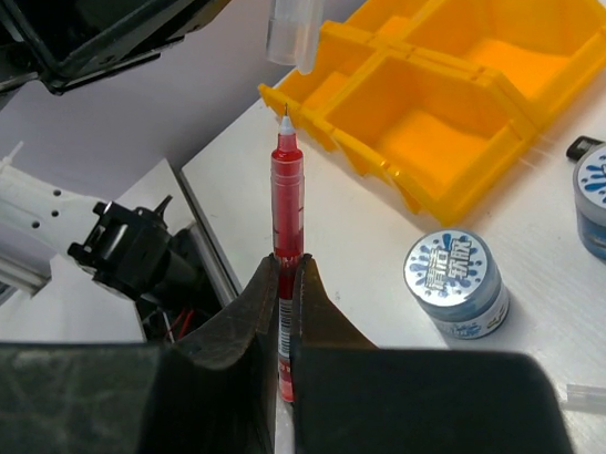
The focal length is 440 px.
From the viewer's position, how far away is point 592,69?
0.376m

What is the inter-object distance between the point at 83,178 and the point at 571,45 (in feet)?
2.247

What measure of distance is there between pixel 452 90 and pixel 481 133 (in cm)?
5.4

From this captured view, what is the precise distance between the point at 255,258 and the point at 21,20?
0.410 m

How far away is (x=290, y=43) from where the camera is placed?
4.20 inches

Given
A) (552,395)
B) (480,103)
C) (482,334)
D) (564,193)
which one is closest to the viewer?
(552,395)

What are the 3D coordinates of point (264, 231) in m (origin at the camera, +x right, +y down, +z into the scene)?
(-0.047, 0.006, 0.529)

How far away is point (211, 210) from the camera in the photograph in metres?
0.605

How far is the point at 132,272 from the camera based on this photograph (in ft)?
1.402

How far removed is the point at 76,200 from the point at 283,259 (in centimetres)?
35.4

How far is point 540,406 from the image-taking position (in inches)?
1.24

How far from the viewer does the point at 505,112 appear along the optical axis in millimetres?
372

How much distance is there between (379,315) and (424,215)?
108 millimetres

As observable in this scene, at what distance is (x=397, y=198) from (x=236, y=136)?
31.8 centimetres

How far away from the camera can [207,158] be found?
2.234 feet

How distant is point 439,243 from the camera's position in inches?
12.69

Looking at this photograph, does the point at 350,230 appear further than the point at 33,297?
No

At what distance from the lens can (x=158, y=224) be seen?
454mm

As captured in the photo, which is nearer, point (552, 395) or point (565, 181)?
point (552, 395)

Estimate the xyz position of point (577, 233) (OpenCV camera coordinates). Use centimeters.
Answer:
(21.8, 0.5, 34.0)

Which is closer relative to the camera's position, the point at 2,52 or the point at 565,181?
the point at 2,52

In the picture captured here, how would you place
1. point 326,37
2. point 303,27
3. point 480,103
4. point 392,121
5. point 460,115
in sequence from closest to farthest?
point 303,27 < point 480,103 < point 460,115 < point 392,121 < point 326,37

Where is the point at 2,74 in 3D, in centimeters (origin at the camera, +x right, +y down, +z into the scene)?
(-8.3, -4.2, 11.8)
